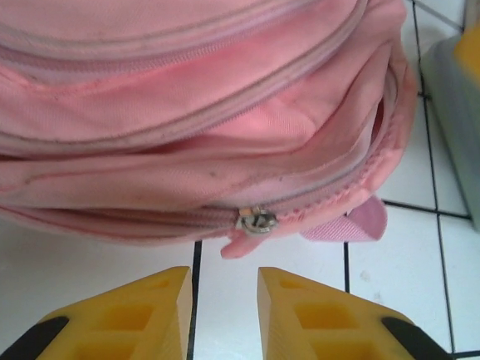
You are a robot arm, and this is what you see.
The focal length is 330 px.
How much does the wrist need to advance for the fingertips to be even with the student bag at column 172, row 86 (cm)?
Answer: roughly 5.3 cm
